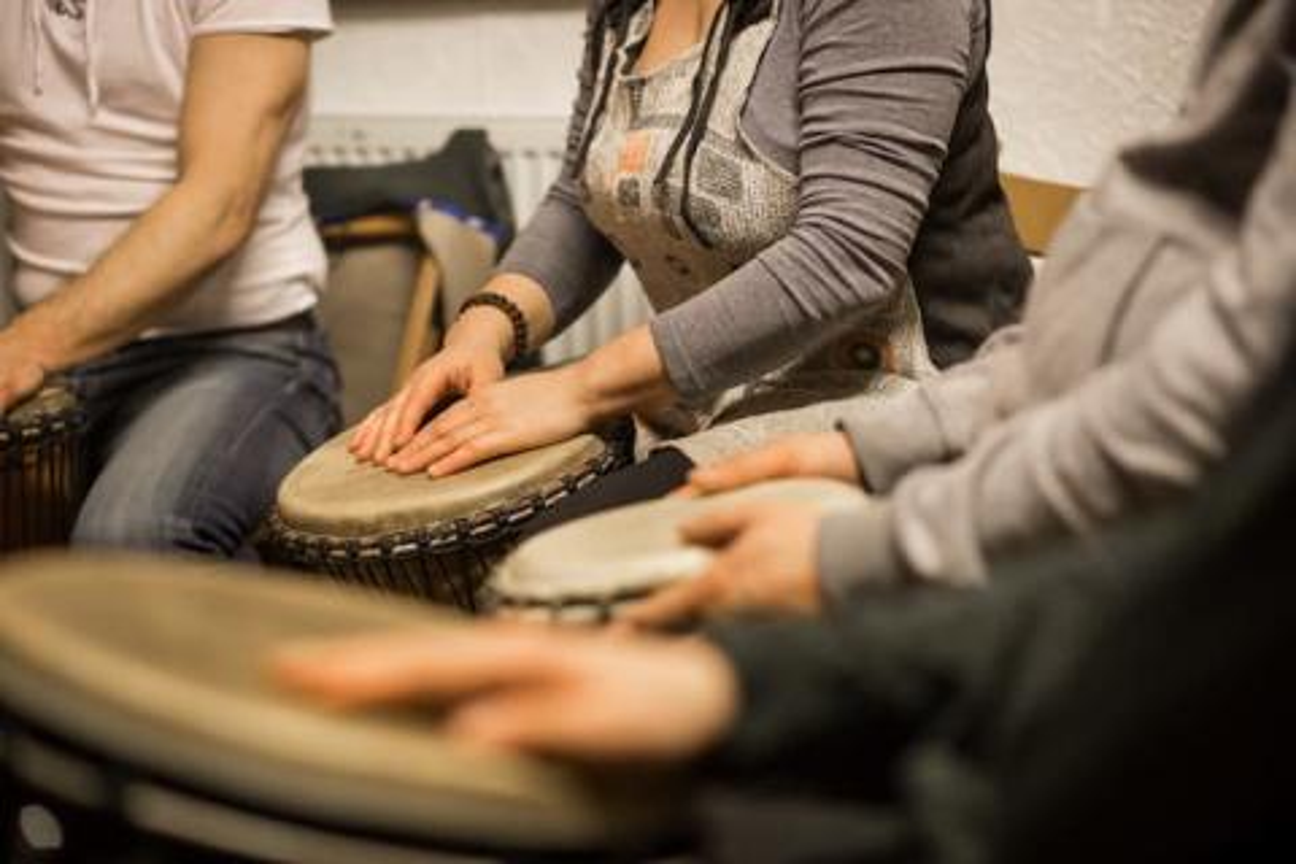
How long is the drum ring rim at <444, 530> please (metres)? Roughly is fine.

0.3

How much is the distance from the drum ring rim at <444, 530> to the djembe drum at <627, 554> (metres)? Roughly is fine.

0.3

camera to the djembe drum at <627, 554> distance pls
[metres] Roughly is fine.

1.5

